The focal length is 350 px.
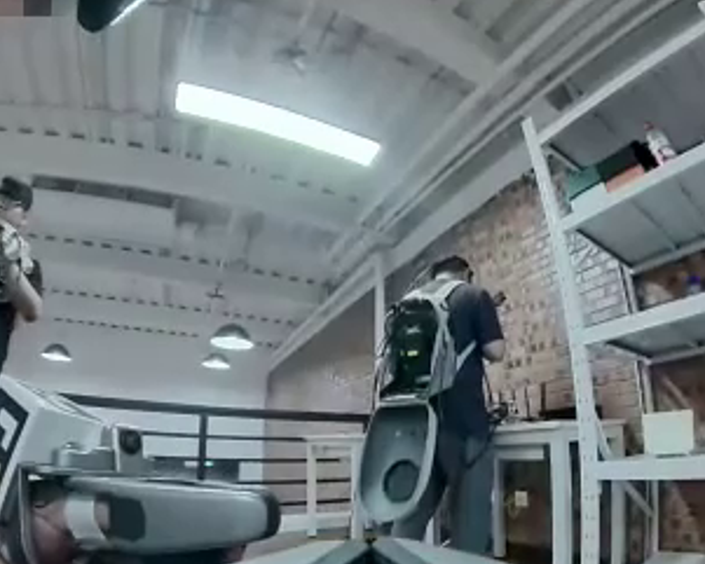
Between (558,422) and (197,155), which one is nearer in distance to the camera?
(558,422)

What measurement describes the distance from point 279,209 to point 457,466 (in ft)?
8.215

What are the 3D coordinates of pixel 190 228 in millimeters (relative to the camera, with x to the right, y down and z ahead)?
(-1651, -595, 3606)

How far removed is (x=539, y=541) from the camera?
129.7 centimetres

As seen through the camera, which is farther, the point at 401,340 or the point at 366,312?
the point at 366,312

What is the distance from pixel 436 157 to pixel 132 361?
16.162ft

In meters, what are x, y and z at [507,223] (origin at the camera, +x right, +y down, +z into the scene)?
(0.975, -0.404, 2.190)

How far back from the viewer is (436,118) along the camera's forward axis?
241.6 centimetres

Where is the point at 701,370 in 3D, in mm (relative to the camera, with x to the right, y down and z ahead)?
(1318, 258, 955)

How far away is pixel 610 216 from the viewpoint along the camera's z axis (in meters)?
1.062

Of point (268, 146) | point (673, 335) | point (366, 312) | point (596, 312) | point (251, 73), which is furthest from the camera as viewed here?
point (366, 312)

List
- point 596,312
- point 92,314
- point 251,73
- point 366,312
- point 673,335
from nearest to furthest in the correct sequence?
point 673,335, point 596,312, point 251,73, point 366,312, point 92,314

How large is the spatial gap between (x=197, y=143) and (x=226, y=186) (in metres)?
0.391

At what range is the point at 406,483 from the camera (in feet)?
3.698

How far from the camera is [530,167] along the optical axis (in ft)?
6.957

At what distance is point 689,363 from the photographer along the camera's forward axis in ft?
3.298

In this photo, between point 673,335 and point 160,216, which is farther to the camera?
point 160,216

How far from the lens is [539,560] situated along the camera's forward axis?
125.1cm

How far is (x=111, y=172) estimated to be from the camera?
2.546m

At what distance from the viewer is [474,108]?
7.056ft

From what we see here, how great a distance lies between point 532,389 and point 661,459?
0.959 meters

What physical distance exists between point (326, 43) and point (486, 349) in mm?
1891

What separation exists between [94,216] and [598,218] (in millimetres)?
3878
